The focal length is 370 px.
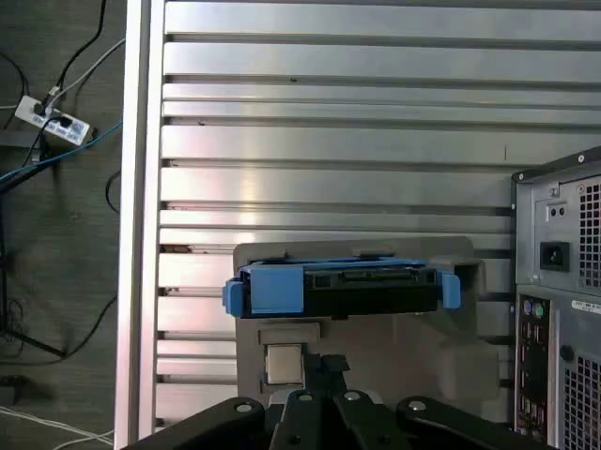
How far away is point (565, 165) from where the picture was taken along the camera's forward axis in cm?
27.9

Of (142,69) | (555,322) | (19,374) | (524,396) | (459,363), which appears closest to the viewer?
(459,363)

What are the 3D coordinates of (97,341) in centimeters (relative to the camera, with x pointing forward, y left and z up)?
(116.0, 63.1, -35.4)

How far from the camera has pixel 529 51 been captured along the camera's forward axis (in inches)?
13.88

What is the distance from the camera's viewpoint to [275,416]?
0.358ft

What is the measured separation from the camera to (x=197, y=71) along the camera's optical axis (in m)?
0.352

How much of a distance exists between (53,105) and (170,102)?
109.7 cm

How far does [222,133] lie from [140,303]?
0.177 meters

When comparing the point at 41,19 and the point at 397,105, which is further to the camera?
the point at 41,19

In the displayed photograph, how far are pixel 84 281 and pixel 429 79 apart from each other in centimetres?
118.2

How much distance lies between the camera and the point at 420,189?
0.348 metres

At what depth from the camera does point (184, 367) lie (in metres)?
0.341

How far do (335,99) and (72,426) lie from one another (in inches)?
51.82

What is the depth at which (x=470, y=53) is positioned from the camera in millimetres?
352

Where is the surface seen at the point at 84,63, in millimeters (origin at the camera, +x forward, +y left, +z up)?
(1207, 698, 545)

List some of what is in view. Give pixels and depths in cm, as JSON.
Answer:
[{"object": "grey holder", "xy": [404, 360], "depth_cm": 33.1}, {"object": "disk", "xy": [343, 286], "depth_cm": 18.9}, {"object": "small chip", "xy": [283, 362], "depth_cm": 32.3}]

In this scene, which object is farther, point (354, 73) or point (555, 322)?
point (354, 73)

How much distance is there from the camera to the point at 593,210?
26.9cm
